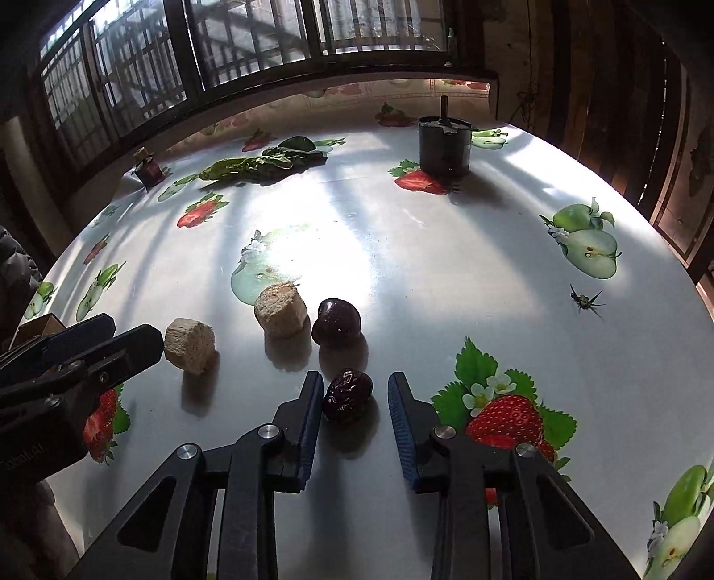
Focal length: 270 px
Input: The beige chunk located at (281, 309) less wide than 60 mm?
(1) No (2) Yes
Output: 2
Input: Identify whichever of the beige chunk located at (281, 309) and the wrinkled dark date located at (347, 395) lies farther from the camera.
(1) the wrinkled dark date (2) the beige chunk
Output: 2
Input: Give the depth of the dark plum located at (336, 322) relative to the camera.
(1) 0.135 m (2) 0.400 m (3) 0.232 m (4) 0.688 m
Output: 1
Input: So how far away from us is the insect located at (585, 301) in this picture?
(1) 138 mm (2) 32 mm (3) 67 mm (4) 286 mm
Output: 1
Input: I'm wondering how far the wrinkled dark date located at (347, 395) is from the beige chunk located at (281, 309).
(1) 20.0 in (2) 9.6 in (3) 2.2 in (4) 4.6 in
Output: 3
